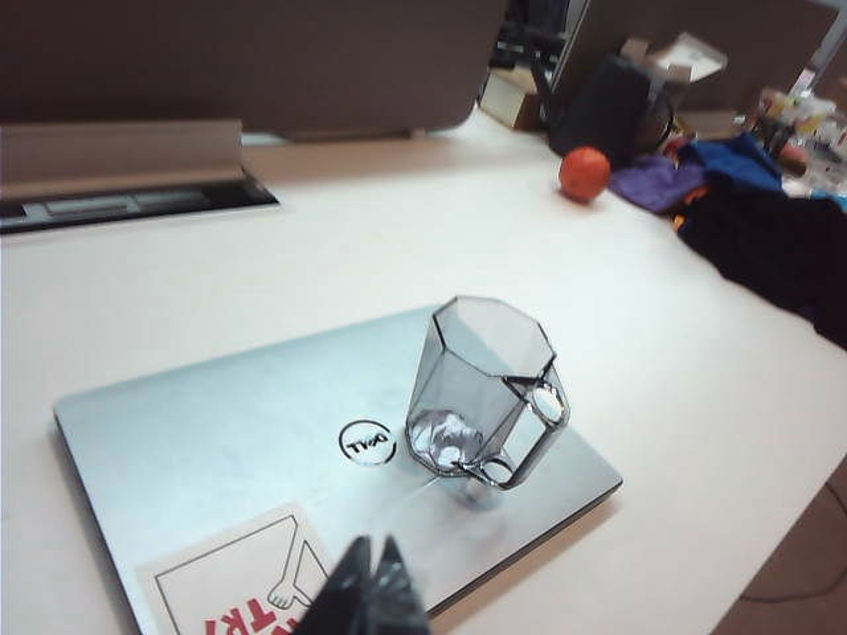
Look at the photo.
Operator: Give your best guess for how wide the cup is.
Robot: 9.9 cm.
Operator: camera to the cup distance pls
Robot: 40.1 cm.
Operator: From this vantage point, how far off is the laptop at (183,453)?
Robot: 36.6 cm.
